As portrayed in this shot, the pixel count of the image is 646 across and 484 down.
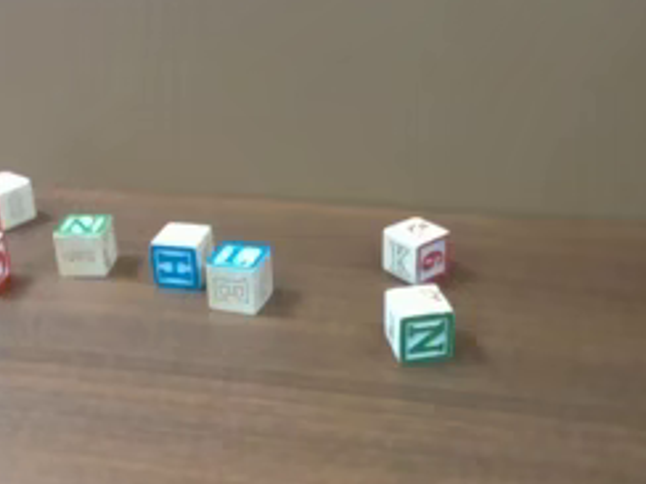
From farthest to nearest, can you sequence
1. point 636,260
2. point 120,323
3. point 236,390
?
point 636,260 > point 120,323 > point 236,390

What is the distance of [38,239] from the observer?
60.0 cm

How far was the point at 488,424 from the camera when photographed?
0.404 metres

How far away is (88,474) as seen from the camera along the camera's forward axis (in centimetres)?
38.5

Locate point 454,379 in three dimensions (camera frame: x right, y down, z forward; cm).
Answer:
(6.8, 7.0, 43.8)

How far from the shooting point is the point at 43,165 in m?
0.687

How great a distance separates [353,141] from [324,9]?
97mm

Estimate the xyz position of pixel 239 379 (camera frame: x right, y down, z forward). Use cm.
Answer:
(-4.2, 7.0, 44.4)

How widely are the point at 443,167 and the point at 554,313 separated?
166 mm

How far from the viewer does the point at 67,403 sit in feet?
1.415

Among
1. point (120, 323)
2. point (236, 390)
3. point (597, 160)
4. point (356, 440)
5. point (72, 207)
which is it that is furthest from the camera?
point (72, 207)

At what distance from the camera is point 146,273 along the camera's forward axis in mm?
551

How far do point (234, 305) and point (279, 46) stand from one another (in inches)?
7.93

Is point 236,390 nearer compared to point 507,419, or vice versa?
point 507,419

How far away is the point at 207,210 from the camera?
0.637m

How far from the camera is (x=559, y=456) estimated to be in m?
0.383

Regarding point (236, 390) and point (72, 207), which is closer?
point (236, 390)

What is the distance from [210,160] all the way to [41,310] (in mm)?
194

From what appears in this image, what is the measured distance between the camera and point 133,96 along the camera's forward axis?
645 mm

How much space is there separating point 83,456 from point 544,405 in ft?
0.712

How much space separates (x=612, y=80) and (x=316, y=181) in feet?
0.737

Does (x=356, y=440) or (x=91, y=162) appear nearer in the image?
(x=356, y=440)

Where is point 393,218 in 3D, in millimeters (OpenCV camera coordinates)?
(51, -17, 616)
